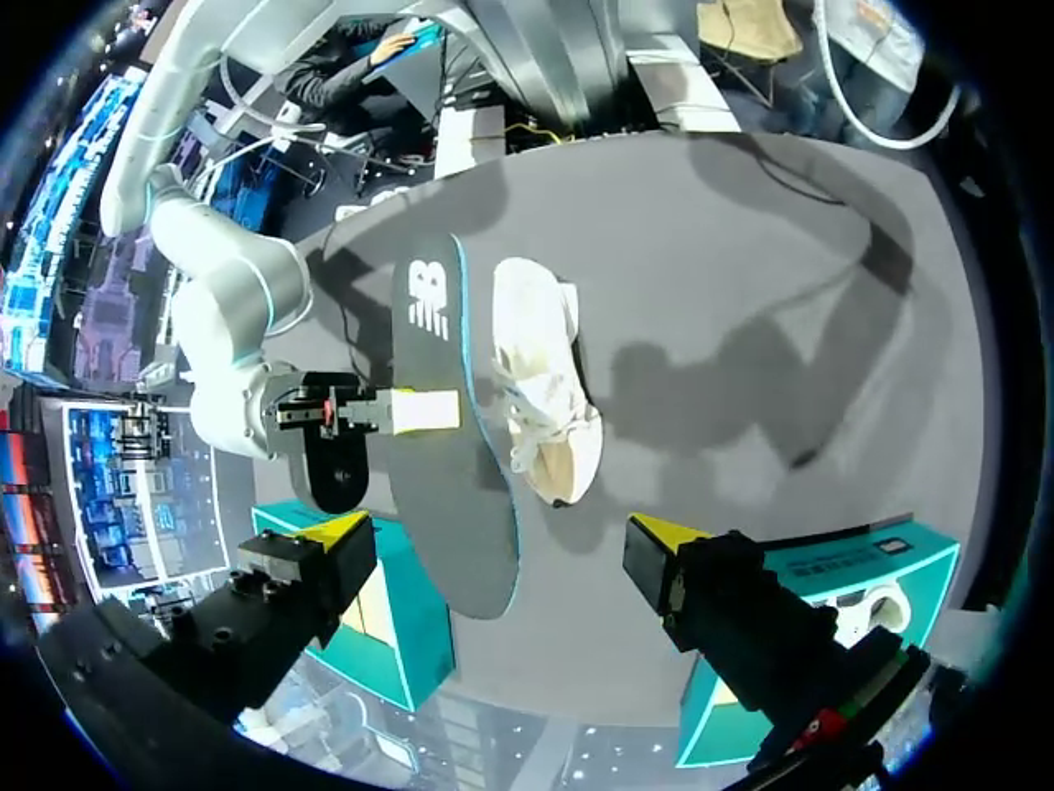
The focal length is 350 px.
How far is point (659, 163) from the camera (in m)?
0.403
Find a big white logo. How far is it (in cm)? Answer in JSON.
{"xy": [425, 276], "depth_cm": 21.8}
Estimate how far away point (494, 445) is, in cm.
47.8
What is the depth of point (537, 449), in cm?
38.2
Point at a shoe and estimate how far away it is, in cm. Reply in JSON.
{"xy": [554, 424], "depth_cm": 35.1}
